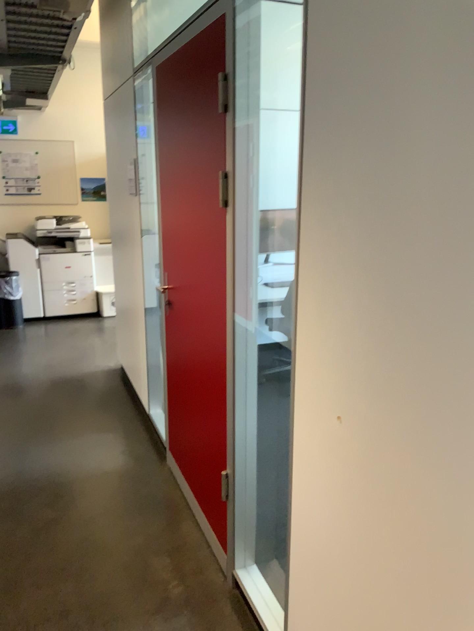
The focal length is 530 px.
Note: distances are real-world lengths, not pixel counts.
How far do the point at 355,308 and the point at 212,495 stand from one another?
4.90 feet

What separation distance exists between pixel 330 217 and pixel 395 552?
0.73 metres

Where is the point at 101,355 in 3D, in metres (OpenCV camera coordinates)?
(-1.21, 0.42, 4.72)

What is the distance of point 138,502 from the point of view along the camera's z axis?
262 cm

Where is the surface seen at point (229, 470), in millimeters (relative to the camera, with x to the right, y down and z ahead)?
(-25, 625, 2027)

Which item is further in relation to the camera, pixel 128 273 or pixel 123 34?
pixel 128 273

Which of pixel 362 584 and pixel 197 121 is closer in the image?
pixel 362 584

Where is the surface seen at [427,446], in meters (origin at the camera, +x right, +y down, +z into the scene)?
(0.35, 0.25, 0.96)

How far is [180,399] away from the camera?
2.70 metres

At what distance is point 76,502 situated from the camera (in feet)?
8.59

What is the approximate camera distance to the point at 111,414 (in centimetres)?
360

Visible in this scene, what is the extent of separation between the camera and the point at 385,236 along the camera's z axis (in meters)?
1.02

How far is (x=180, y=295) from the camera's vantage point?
2.50 metres

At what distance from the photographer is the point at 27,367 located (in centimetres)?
440

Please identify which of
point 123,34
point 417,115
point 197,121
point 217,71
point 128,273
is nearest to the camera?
point 417,115

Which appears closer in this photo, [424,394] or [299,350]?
[424,394]

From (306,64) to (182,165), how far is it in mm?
1110

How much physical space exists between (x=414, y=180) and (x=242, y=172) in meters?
0.89

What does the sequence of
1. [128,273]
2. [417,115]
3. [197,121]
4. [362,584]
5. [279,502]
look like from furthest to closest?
[128,273]
[279,502]
[197,121]
[362,584]
[417,115]

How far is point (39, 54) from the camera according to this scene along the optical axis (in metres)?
3.26

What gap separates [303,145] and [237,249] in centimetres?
55

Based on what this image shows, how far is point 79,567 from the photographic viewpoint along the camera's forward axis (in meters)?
2.20

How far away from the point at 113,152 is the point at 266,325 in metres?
1.86
